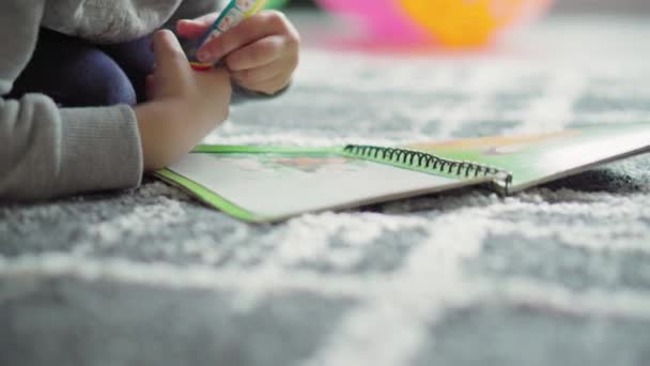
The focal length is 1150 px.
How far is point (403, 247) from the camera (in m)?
0.66
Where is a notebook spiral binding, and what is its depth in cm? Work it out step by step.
Location: (427, 162)
Edges: (345, 147), (510, 177)
Span in the image = sqrt((510 - 345)**2 + (177 - 147)**2) = 168 px
True span ~ 11.5 cm
Depth = focal length * true span / span in the image = 1150 * 11.5 / 168 = 78.7 cm
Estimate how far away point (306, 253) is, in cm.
65.5
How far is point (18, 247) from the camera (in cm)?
65.3
